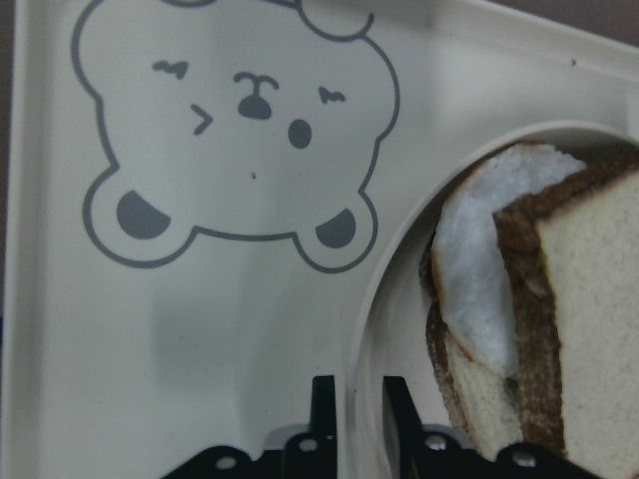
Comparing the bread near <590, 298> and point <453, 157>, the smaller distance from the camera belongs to the bread near <590, 298>.
